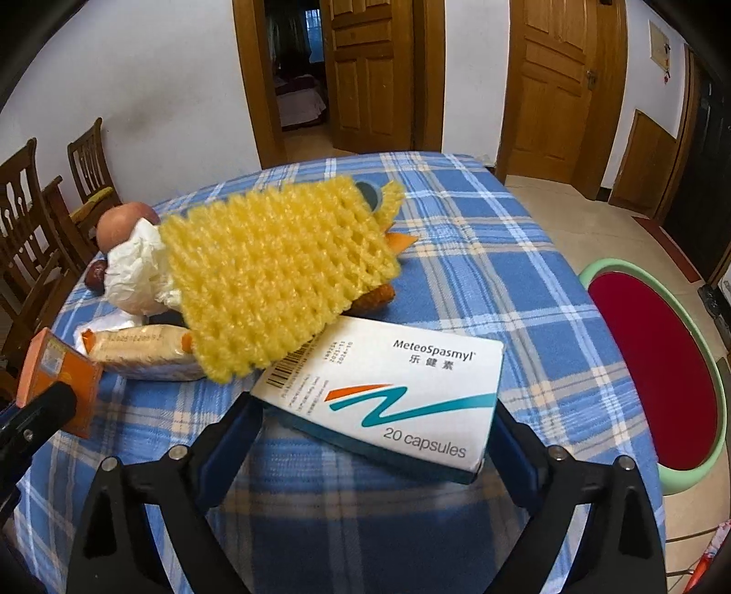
Q: So which is further, the surface at [176, 377] or the surface at [414, 456]? Reply in plain English.
A: The surface at [176, 377].
Q: The surface at [447, 405] nearer to the lens than the surface at [217, 186]? Yes or no?
A: yes
Q: Please estimate how far the surface at [557, 275] lies from the surface at [217, 186]. (Unit: mm) A rough figure will do. Reply in plain English.
A: My estimate is 396 mm.
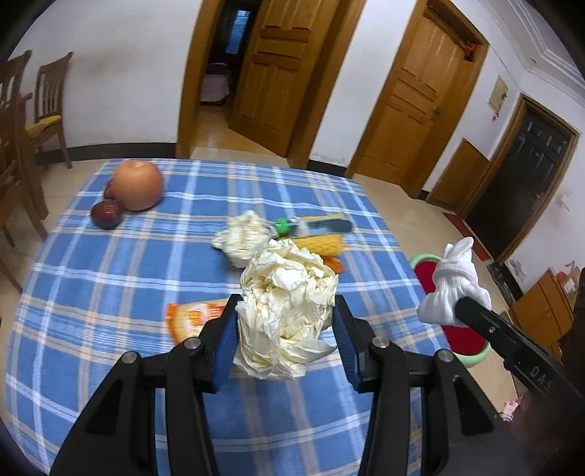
Q: So which is further, the surface at [436, 197] or the surface at [240, 67]? Reply in plain English.
A: The surface at [240, 67].
Q: The surface at [167, 190] nearer to the lens than the surface at [351, 108]? Yes or no?
A: yes
Q: Please estimate how far the surface at [167, 190] lies from the surface at [351, 108]. (Unit: mm) A rough figure will do. Reply in plain English.
A: My estimate is 1534 mm.
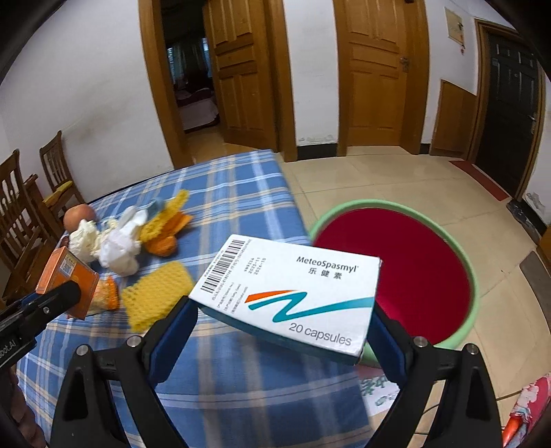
Q: So which is further, the surface at [167, 345] or the surface at [360, 174]? Reply in plain English.
A: The surface at [360, 174].
Q: The surface at [406, 170] nearer to the lens than the surface at [264, 282]? Yes or no?
A: no
Q: Please estimate how far the surface at [167, 345] lies from the surface at [360, 174]. (Unit: mm) A rough figure will do. Reply in plain English.
A: My estimate is 1598 mm.
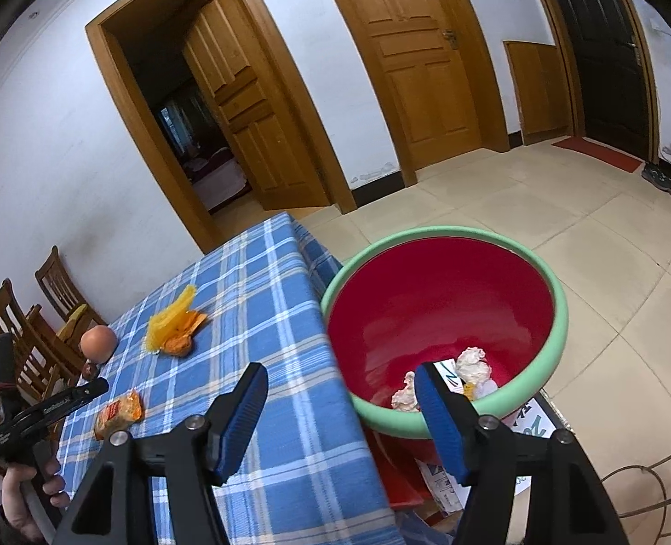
Q: So which is further, the surface at [347, 496] or the surface at [312, 58]? Reply in plain English.
A: The surface at [312, 58].
Q: The surface at [460, 105] nearer to the lens than the surface at [386, 81]? Yes or no?
A: no
Q: Please estimate how far the surface at [386, 81] lies from the surface at [347, 496]. (Unit: mm) A rough figure will do. Reply in plain English.
A: My estimate is 1796 mm.
